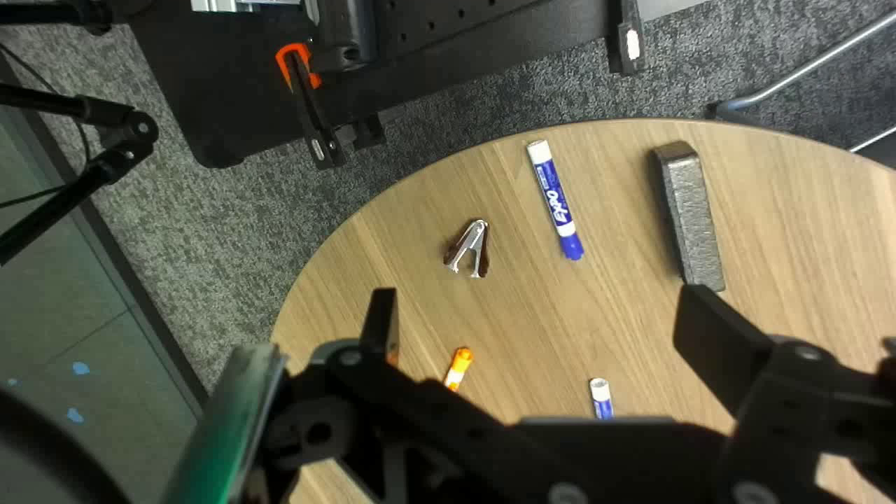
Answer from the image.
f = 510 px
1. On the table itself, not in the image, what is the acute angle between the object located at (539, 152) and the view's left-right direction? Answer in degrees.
67
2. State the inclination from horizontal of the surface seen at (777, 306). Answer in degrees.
0
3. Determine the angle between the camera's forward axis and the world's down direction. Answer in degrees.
27
